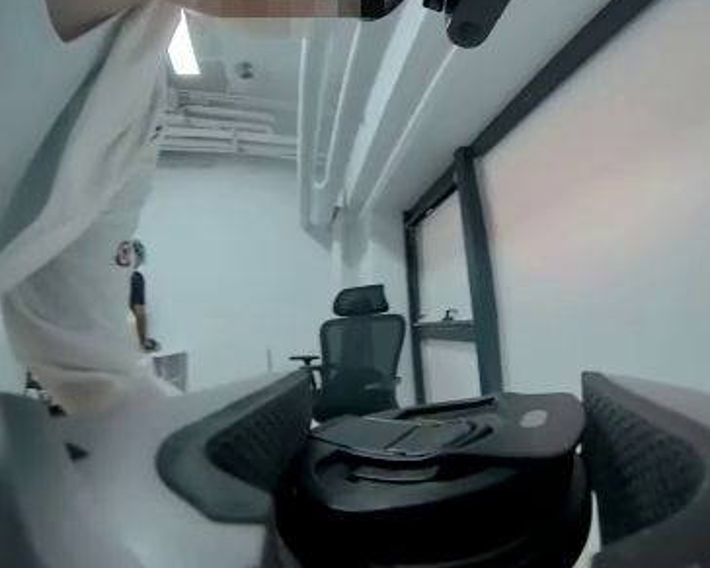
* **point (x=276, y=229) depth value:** 3.08 meters
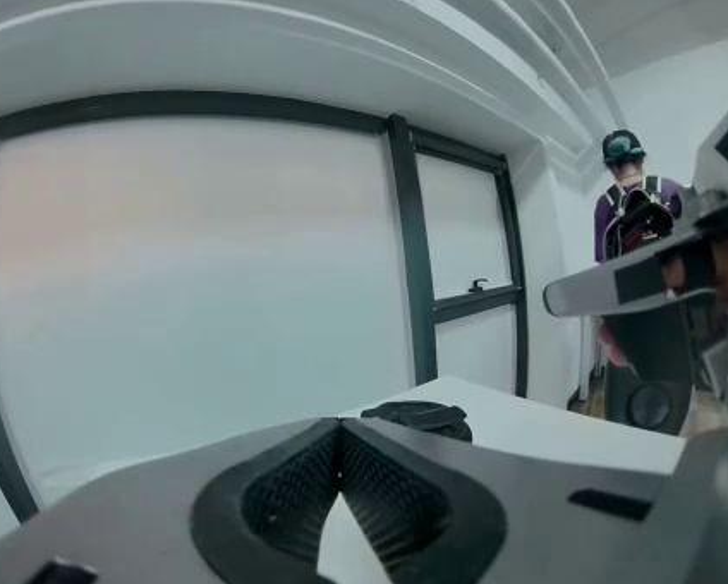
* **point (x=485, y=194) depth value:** 1.45 meters
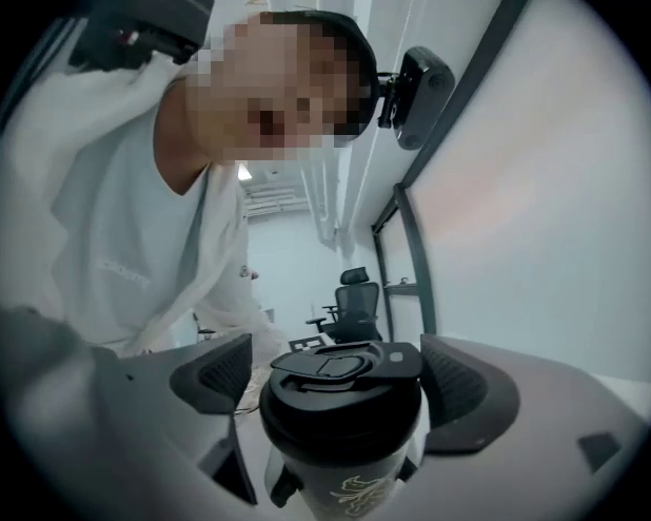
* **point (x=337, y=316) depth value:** 1.65 meters
